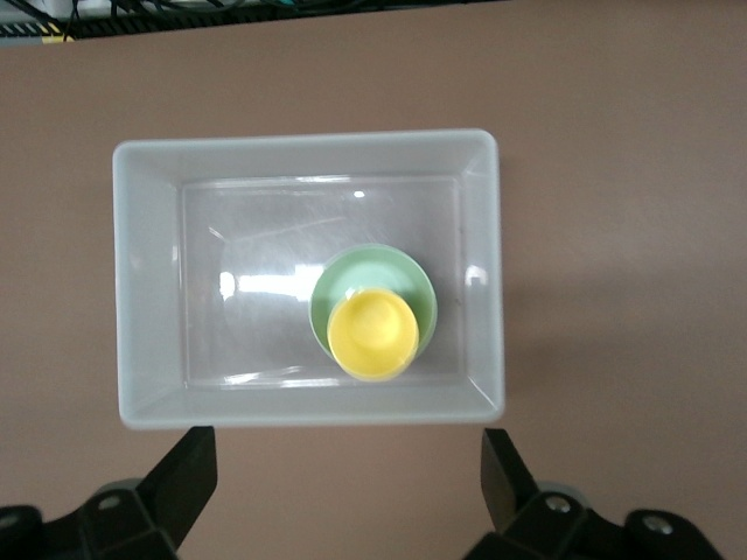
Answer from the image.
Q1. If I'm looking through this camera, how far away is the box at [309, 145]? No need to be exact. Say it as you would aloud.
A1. Thirty-nine centimetres

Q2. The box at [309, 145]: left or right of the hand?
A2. Left

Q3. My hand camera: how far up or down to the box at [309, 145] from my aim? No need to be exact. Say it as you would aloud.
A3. Up sixteen centimetres

